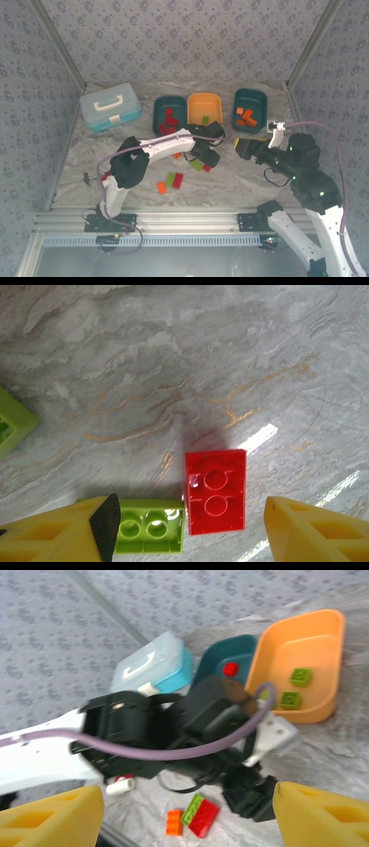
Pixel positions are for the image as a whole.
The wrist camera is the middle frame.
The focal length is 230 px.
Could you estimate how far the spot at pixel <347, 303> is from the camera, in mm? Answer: 127 mm
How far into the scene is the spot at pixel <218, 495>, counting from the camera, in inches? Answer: 4.8 in
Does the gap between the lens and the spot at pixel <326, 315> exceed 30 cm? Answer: no
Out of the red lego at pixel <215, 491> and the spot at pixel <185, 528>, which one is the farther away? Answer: the spot at pixel <185, 528>
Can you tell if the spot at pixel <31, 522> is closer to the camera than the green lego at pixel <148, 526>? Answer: yes
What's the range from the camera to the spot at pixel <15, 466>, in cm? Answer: 12.9 cm
